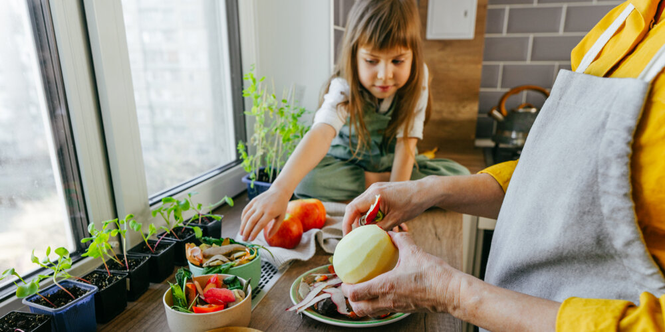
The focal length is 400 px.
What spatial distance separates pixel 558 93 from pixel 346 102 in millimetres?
675

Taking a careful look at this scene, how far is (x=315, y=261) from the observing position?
0.88m

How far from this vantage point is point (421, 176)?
1.31 meters

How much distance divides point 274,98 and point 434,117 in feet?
3.46

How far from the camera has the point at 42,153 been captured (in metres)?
0.76

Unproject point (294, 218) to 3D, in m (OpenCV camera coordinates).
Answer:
(-0.09, 0.12, 0.94)

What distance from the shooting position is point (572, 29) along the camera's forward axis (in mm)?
1902

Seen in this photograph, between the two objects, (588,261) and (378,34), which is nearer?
(588,261)

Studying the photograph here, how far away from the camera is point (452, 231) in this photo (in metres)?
1.03

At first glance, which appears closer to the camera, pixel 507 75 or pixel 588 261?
pixel 588 261

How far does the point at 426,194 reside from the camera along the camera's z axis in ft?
2.58

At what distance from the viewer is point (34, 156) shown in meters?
0.75

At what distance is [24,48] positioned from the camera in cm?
71

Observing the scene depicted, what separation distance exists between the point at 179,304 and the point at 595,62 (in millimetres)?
731

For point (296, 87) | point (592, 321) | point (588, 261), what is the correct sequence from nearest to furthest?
point (592, 321), point (588, 261), point (296, 87)

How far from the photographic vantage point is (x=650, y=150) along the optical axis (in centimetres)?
46

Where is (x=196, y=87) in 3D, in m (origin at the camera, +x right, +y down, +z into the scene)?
(-0.42, -0.24, 1.24)

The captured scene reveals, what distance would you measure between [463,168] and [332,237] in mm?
635

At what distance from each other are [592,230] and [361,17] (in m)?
0.85

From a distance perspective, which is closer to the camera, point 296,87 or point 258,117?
point 258,117

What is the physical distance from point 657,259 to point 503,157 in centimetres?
130

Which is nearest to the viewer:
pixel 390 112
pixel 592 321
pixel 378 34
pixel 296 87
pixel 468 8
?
pixel 592 321

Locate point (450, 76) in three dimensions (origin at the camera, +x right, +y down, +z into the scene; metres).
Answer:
(0.57, -0.44, 1.96)
